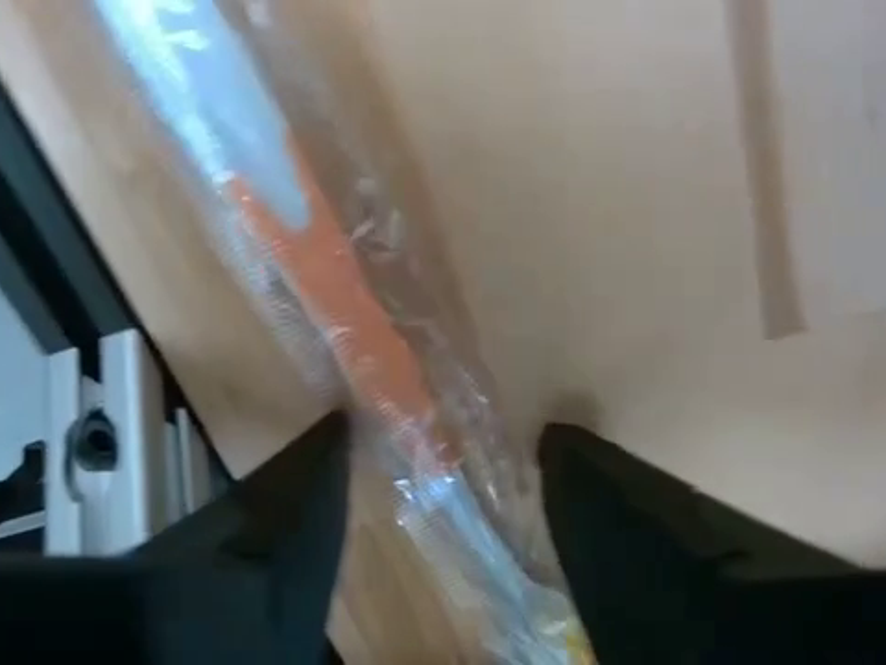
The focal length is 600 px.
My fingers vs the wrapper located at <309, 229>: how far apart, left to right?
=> 2.2 cm left
